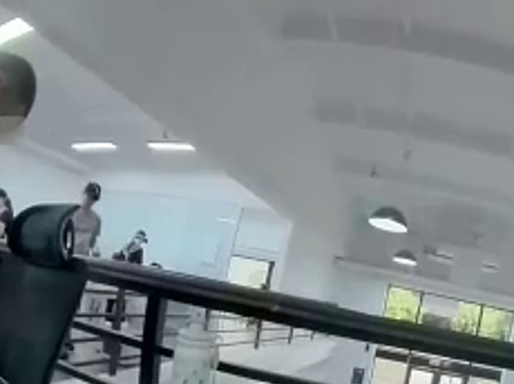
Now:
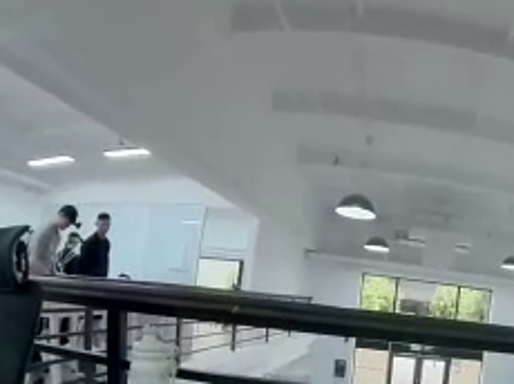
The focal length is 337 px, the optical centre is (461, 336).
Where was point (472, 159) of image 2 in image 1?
[506, 181]
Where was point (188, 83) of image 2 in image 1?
[237, 85]
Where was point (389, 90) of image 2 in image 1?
[430, 108]
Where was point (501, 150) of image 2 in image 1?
out of view
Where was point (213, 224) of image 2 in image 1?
[247, 224]
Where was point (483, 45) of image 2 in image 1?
out of view
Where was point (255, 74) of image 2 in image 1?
[302, 82]
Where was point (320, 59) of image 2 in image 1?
[366, 73]
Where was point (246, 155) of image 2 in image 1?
[287, 160]
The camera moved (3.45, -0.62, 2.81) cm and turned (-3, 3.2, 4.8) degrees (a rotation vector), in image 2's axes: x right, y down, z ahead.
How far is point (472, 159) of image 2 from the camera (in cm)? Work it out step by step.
Same point in image 1: (506, 181)
Lens distortion: too large to triangulate
Depth ~ 455.0 cm
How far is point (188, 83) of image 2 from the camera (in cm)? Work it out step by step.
Same point in image 1: (237, 85)
Lens distortion: too large to triangulate
Depth ~ 199.5 cm
